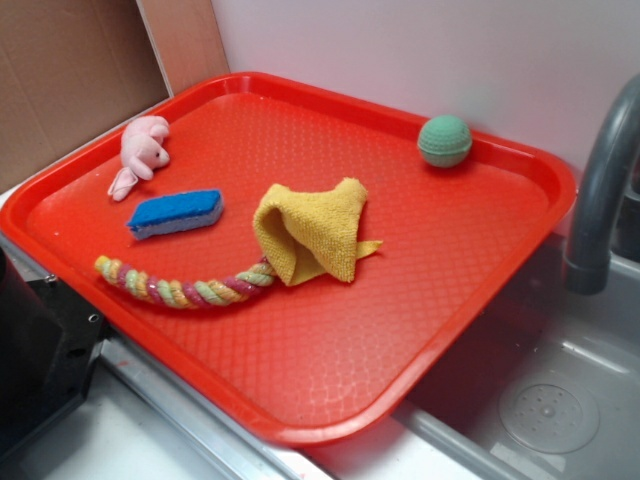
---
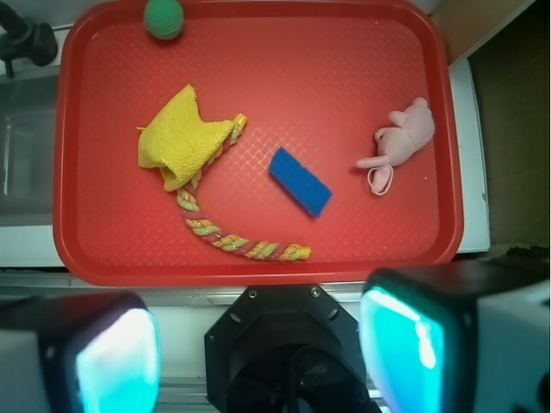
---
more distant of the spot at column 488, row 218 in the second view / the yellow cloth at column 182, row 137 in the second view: spot at column 488, row 218 in the second view
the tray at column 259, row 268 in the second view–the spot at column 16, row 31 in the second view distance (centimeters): 34
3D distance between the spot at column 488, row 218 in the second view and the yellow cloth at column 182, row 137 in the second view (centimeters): 33
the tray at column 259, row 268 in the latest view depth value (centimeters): 27
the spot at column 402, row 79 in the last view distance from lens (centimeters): 30
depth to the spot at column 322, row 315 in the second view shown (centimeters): 26
